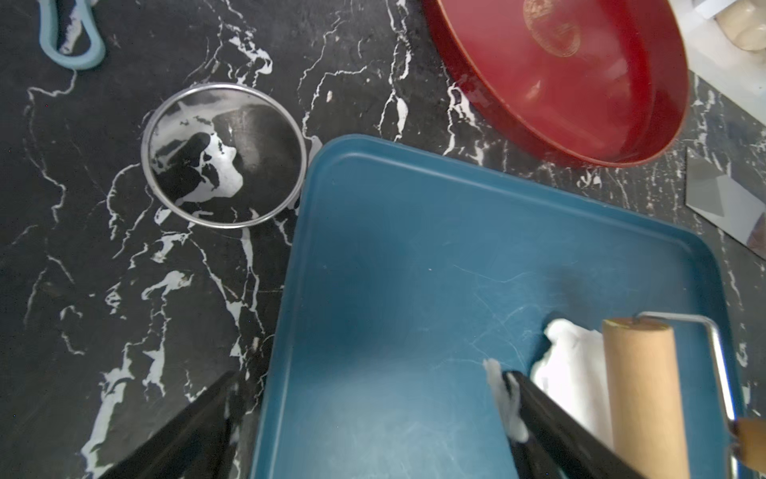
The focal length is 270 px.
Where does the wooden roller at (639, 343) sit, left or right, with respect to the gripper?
right
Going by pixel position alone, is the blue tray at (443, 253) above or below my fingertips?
above
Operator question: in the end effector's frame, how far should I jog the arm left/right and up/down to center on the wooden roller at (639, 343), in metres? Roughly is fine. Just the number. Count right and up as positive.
(0.16, -0.04)
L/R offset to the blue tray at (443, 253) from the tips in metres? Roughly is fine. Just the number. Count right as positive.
0.05
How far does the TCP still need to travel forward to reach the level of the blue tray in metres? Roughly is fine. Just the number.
0.10
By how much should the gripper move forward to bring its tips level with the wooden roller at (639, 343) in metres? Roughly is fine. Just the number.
0.05
